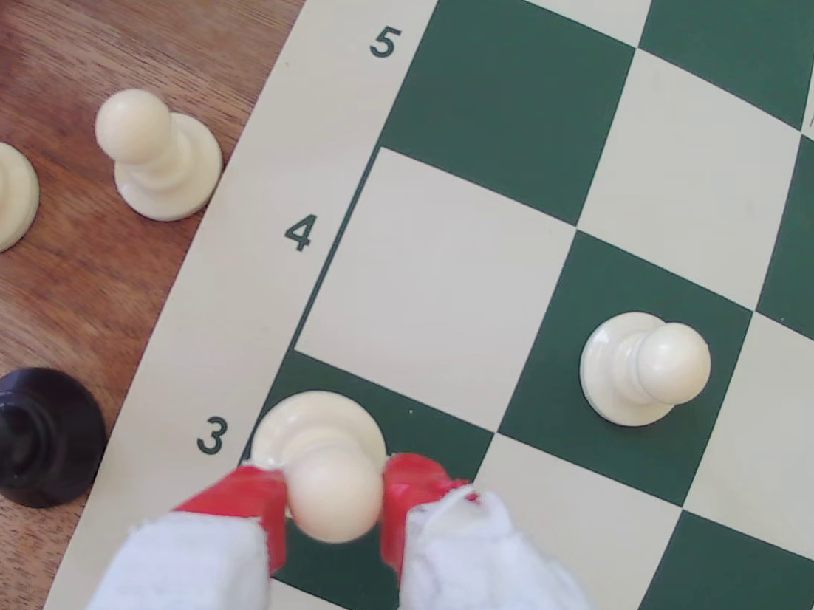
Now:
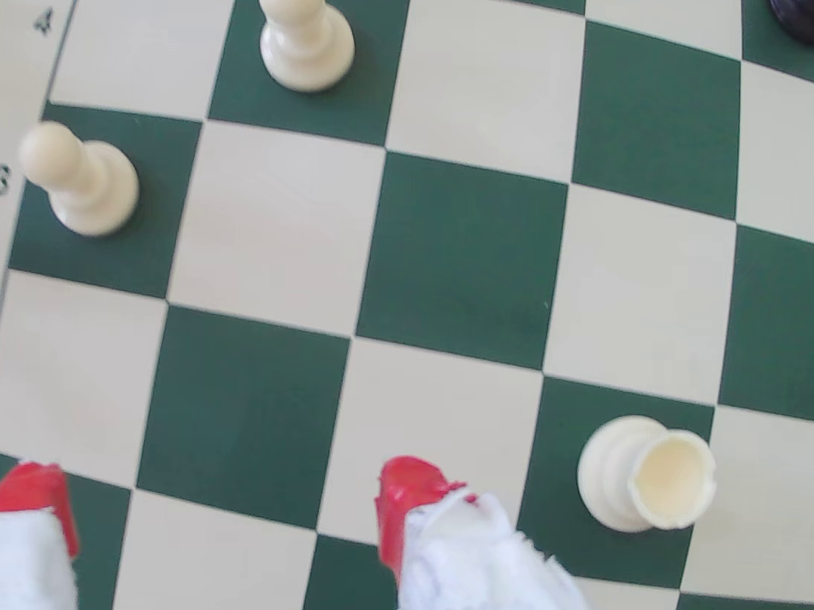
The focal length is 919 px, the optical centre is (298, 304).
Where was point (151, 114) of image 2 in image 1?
[431, 407]
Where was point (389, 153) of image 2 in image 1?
[677, 517]
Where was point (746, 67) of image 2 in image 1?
out of view
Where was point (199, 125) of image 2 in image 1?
[489, 436]
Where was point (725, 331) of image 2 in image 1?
out of view
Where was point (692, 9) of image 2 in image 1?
out of view
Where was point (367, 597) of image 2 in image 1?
out of view
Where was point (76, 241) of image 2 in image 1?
[303, 541]
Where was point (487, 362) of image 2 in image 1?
out of view
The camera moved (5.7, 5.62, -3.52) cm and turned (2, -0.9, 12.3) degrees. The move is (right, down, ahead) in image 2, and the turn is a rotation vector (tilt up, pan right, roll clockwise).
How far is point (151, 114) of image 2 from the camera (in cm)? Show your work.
Match in image 1: (431, 407)
Lens distortion: small
Corrected for the turn = (431, 407) rotated by (-2, 0.9, -12.3) degrees = (469, 407)
Shift in x = 469 − 151 = 318 px
Pixels from centre = 469 − 298 = 171 px
Depth = (focal length × move right − pixels from centre × move ahead) / shift = (919 × 5.7 − 171 × (-3.52)) / 318 = (5238.3 − (-601.92)) / 318 = 5840.22 / 318 = 18.4 cm
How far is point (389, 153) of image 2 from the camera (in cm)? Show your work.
Match in image 1: (677, 517)
Lens distortion: too large to triangulate
Depth by eye ≈ 17.5 cm
